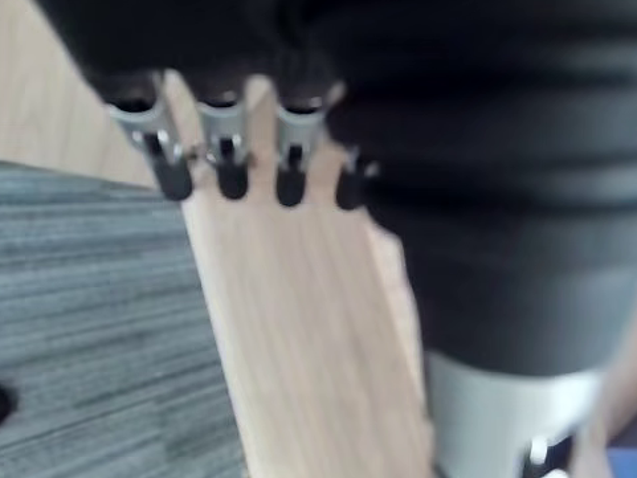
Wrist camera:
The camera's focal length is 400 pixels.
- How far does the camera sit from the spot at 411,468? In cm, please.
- 68.5 centimetres.
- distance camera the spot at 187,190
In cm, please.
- 16.8 centimetres.
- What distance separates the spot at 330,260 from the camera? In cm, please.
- 72.2 centimetres.
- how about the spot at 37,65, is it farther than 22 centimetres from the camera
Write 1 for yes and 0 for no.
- 1
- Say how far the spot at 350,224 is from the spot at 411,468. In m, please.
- 0.456 metres.
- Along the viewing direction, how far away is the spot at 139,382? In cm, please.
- 52.7 centimetres.
